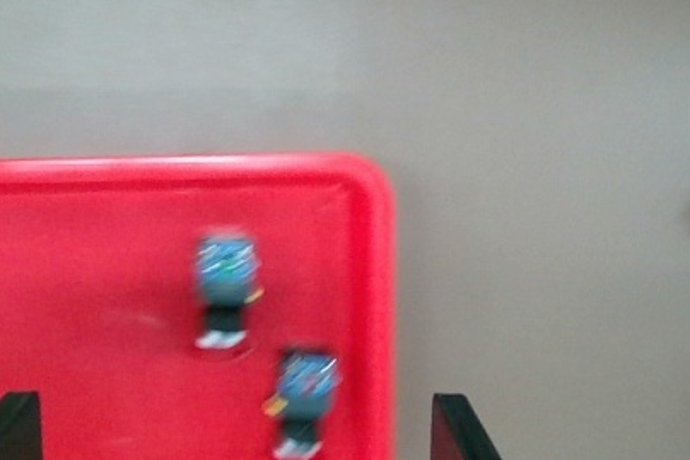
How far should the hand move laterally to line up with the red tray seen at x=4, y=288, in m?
left: 0.164
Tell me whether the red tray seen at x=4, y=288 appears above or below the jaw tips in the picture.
above
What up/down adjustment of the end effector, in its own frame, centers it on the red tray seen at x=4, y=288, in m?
down: 0.041
